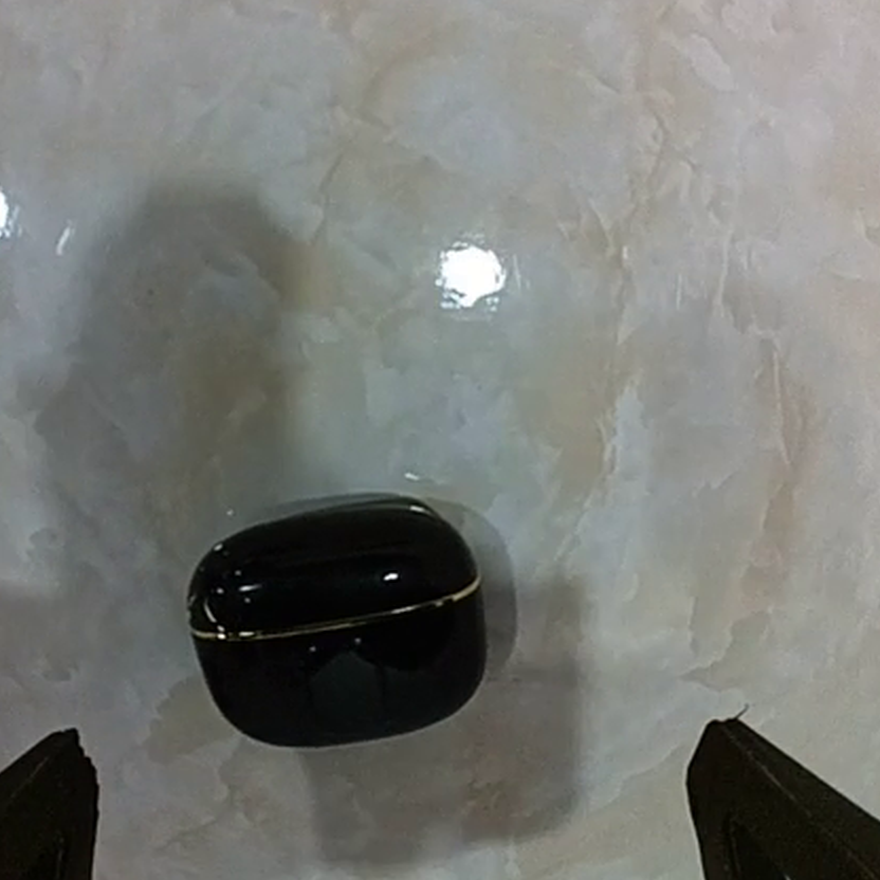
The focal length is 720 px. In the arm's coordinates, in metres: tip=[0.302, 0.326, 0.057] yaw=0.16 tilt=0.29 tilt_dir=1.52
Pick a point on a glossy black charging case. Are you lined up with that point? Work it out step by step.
Glossy black charging case: pixel (337, 633)
Going straight down, the gripper lands at: (383, 681)
Error right in the picture ≈ -0.007 m
Error up in the picture ≈ 0.010 m
Picture right, in the arm's axes = (cos(yaw), sin(yaw)) = (cos(0.16), sin(0.16)) = (0.987, 0.159)
Picture up, in the arm's axes = (-sin(yaw), cos(yaw)) = (-0.159, 0.987)
Move = error right * picture right + error up * picture up = -0.007 * (0.987, 0.159) + 0.010 * (-0.159, 0.987) = (-0.008, 0.009) m
Goal = tip + move = (0.302, 0.326) + (-0.008, 0.009) = (0.294, 0.335) m
Distance to move = sqrt((-0.008)^2 + 0.009^2) = 0.012 m
Lined up (within 0.02 m)? 0.012 < 0.02, so yes
